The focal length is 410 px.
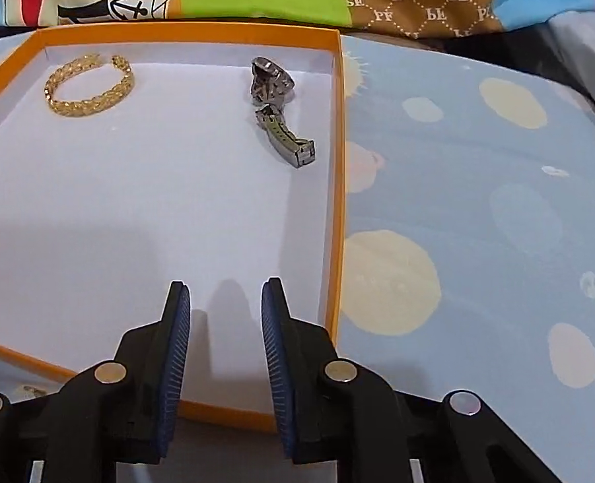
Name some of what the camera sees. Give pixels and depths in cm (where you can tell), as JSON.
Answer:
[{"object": "spotted cushion", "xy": [525, 247], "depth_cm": 16.9}, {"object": "shallow orange-rimmed tray", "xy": [338, 174]}, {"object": "silver metal watch", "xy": [274, 113], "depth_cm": 19.9}, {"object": "gold braided bangle", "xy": [90, 85]}]

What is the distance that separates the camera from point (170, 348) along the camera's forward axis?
0.088 meters

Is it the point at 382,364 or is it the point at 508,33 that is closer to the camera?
the point at 382,364

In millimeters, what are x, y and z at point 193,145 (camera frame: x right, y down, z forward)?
(-51, -47, 193)

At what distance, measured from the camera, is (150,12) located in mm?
303

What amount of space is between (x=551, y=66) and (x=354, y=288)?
11.89 inches

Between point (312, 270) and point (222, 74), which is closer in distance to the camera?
point (312, 270)

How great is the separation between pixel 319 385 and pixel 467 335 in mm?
89

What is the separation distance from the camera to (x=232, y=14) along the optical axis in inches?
12.37

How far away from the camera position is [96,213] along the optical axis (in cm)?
16.6

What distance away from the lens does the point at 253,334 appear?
14.2 centimetres

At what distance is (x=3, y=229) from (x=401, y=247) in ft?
0.590

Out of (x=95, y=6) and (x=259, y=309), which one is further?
(x=95, y=6)

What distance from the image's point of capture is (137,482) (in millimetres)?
107

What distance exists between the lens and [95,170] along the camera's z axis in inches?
7.08

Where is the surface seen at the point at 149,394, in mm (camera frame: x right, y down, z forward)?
(-28, 31, 73)

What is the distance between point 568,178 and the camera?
7.77 inches

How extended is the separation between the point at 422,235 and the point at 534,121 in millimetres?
136
